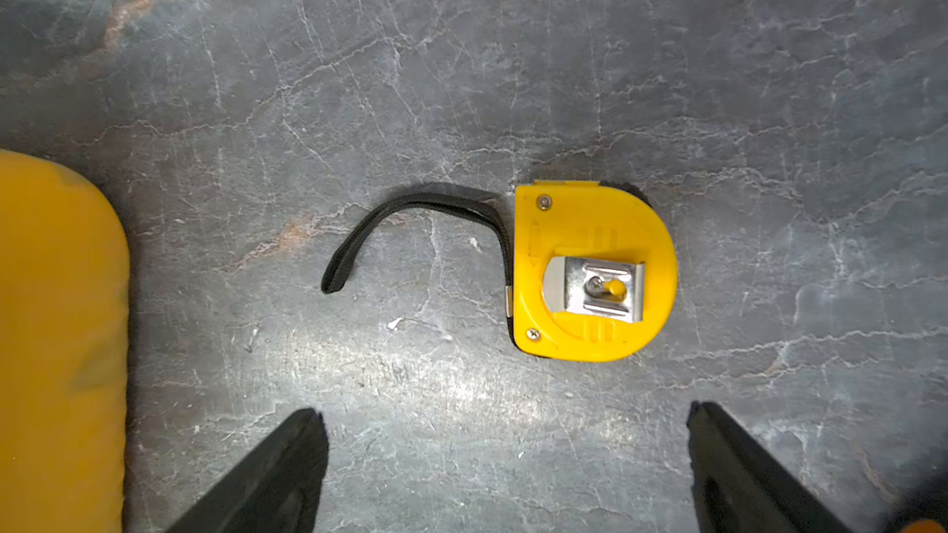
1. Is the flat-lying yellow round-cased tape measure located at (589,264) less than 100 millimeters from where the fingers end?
Yes.
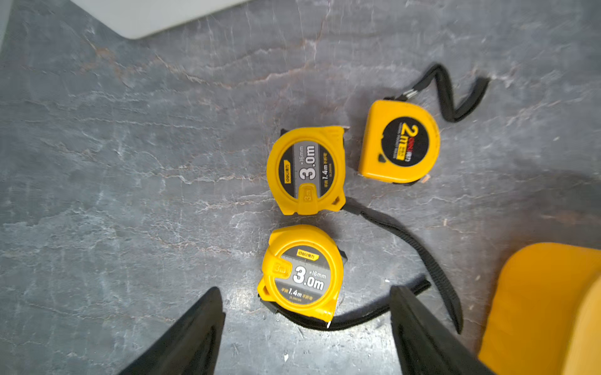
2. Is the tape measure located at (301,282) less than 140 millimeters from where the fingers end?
Yes.
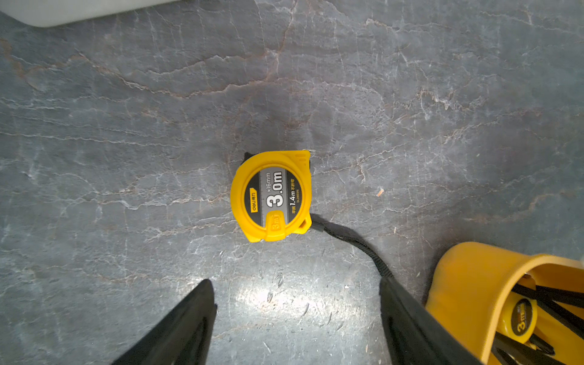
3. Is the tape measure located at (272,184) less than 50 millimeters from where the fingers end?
No.
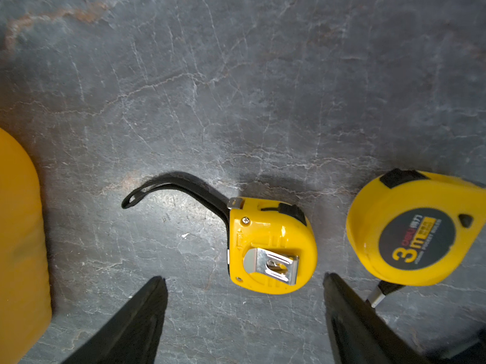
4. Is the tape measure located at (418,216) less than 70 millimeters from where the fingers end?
No.
